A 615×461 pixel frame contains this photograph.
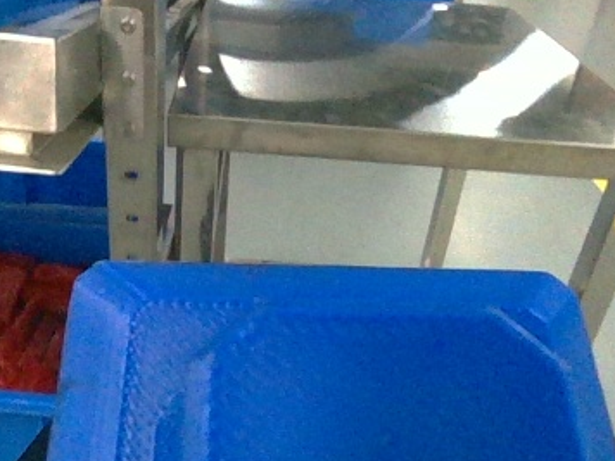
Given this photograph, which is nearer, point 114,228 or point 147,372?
point 147,372

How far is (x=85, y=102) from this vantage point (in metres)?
0.565

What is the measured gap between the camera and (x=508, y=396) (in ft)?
0.221

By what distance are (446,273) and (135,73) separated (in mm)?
583

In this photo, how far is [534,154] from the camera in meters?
0.773

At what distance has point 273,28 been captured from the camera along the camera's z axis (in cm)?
104.4

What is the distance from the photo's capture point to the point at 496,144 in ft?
2.516

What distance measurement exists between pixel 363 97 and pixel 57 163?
1.367 ft

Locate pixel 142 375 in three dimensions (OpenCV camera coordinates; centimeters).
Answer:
(-1.7, 1.5, 7.1)

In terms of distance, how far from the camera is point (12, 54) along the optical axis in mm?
469

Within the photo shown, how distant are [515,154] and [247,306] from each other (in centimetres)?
74.0

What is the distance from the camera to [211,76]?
2.744 feet

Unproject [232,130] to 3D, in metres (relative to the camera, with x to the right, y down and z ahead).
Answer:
(-0.080, -0.106, 0.732)

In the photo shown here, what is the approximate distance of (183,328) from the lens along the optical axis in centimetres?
7.3

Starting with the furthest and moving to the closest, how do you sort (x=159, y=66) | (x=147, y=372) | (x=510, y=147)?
(x=510, y=147)
(x=159, y=66)
(x=147, y=372)

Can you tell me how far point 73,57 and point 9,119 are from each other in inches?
2.88

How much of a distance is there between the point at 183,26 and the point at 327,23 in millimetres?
250

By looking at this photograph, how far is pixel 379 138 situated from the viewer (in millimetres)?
756

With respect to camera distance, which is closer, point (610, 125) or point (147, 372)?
point (147, 372)

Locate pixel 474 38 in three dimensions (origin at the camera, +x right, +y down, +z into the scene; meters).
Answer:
(0.251, -0.293, 1.093)

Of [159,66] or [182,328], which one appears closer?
[182,328]

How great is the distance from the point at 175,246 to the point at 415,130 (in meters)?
0.303

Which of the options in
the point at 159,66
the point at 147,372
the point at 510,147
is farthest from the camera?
the point at 510,147
